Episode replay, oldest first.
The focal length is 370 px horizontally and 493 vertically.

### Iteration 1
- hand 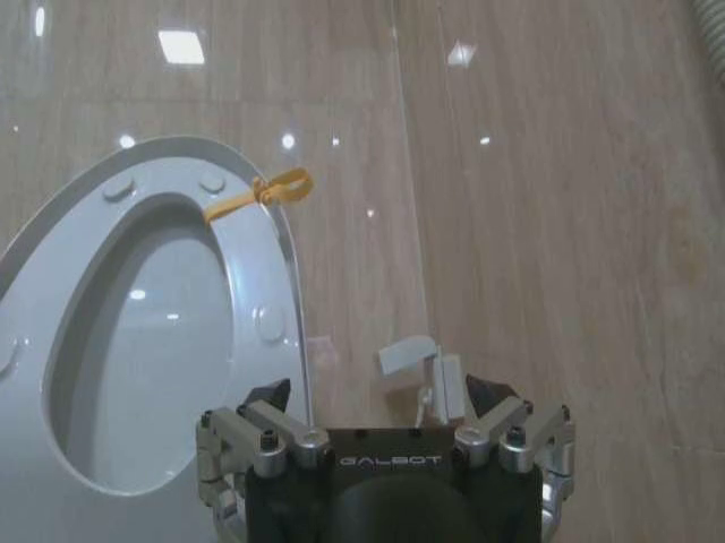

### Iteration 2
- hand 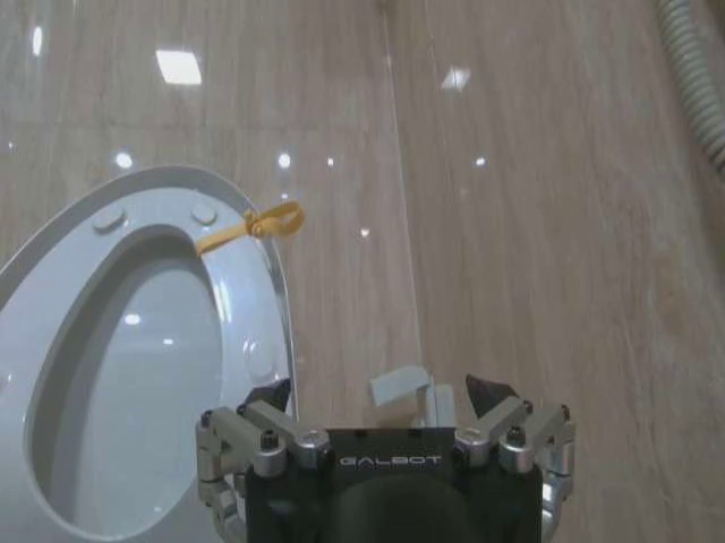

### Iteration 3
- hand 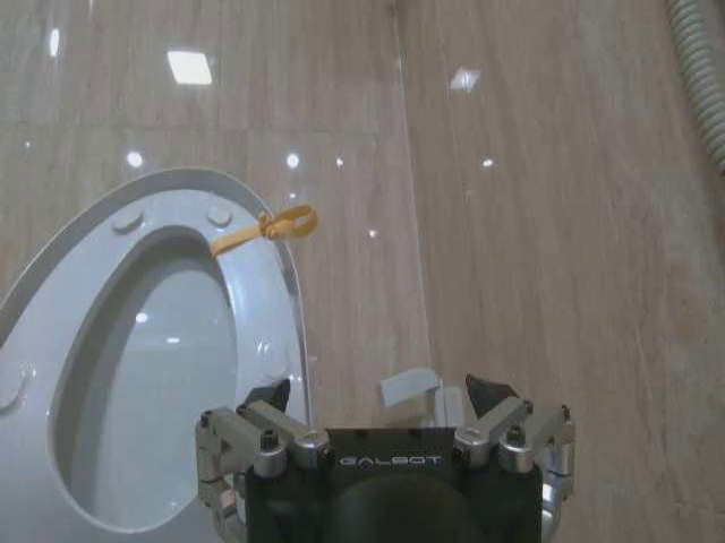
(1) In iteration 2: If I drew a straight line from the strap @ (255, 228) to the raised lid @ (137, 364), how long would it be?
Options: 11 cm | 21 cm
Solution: 21 cm
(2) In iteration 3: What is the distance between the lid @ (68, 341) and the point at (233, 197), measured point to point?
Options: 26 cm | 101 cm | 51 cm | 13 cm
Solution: 26 cm
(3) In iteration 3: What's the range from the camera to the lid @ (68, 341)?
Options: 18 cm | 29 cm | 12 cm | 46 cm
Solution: 46 cm
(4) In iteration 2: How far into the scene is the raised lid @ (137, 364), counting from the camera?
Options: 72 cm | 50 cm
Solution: 50 cm
